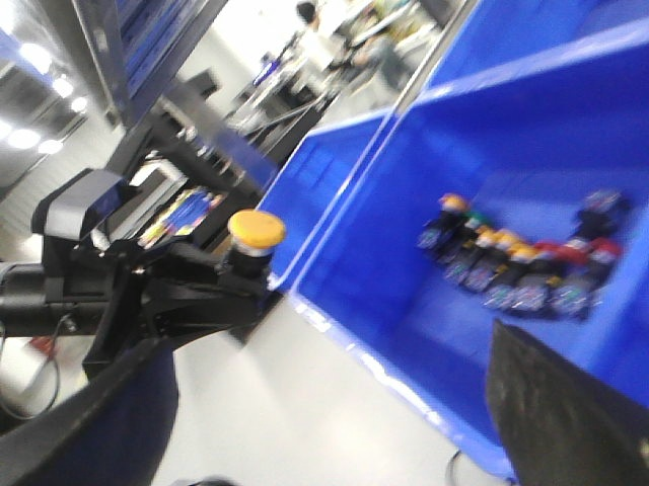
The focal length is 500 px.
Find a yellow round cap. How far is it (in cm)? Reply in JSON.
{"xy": [260, 230], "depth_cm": 32.5}
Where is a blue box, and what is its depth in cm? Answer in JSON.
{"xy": [305, 194], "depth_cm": 112.1}
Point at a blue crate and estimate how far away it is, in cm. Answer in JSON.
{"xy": [539, 131], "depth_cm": 55.3}
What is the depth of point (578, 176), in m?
0.574
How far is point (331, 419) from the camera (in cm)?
175.3
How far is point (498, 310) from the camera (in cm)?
54.7
